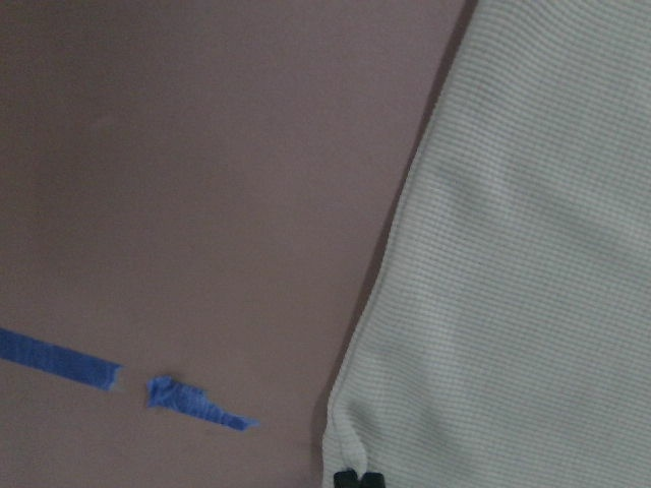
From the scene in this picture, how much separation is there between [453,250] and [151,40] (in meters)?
0.111

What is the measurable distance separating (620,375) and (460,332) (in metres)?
0.057

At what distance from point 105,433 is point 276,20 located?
142mm

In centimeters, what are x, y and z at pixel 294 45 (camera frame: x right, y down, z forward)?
(-0.9, -5.9, 13.9)

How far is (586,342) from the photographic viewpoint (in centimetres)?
15.7

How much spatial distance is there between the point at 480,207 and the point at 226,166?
0.080 metres

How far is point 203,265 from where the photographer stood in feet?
0.487

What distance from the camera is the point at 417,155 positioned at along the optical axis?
0.146m

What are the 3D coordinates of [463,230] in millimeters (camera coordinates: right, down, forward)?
(43, -5, 150)

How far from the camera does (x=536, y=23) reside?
5.51 inches

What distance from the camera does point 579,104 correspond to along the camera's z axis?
145 mm

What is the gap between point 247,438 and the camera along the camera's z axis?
0.158 m

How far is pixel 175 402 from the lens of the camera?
0.155 m

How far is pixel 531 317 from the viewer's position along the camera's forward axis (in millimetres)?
155

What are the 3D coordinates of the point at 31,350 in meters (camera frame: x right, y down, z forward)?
(-0.094, 0.033, 0.150)

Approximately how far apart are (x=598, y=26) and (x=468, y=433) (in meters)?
0.135

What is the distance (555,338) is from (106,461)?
0.508 ft

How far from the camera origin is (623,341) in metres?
0.157
